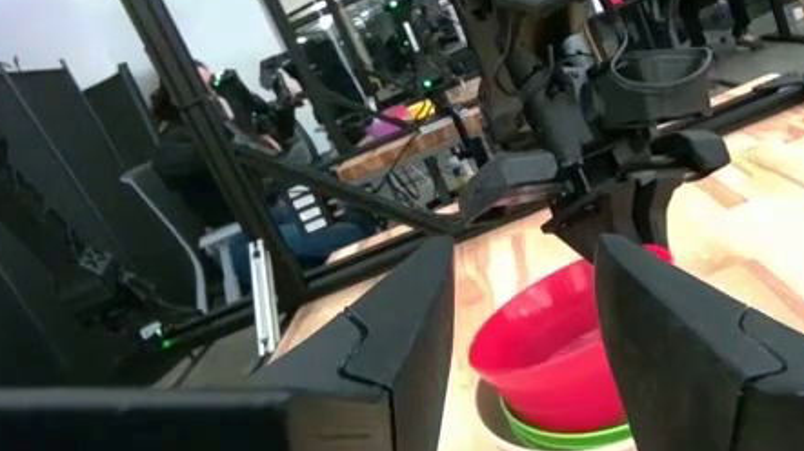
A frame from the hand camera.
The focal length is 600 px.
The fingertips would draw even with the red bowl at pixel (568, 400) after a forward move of 11.6 cm.
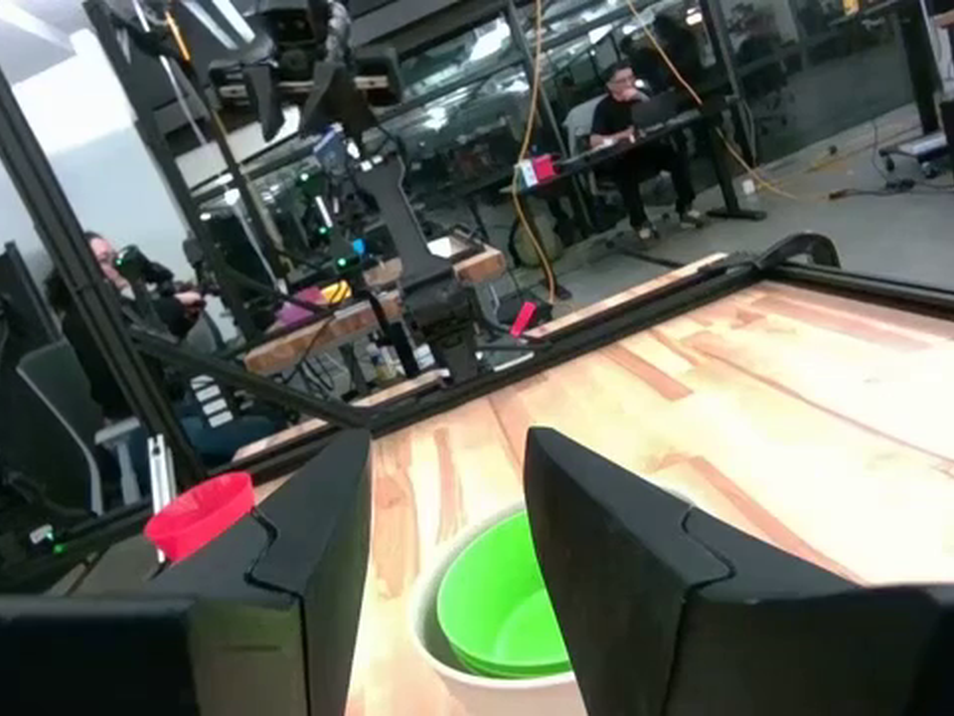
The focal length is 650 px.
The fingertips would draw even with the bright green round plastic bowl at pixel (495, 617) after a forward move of 16.9 cm.
